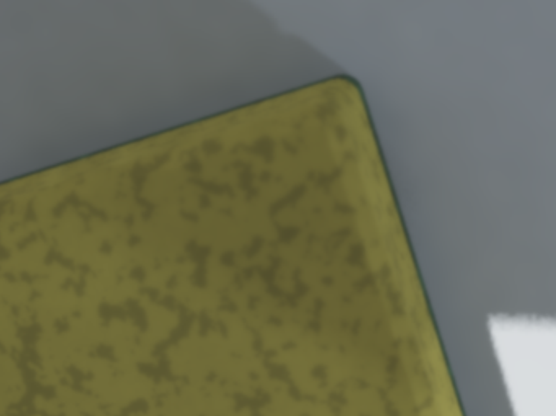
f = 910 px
Let me know the depth of the point at [447, 46]. Measure in centimeters. Number only. 13.3
Depth estimate for the point at [291, 20], please. Measure in centimeters. Number only. 13.6
Range to the point at [211, 48] in centimeters? Number only. 13.9
